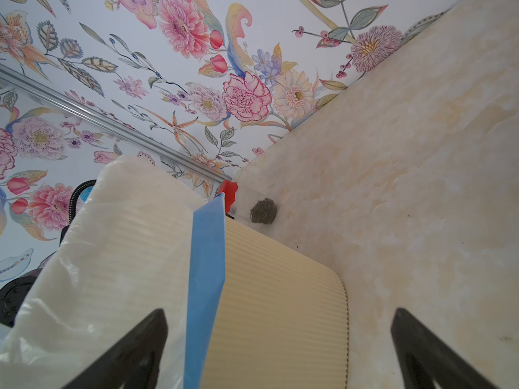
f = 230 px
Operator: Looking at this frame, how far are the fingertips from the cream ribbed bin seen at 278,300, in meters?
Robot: 0.152 meters
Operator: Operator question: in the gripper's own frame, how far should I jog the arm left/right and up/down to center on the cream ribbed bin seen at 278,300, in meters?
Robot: left 0.002 meters, then down 0.110 meters
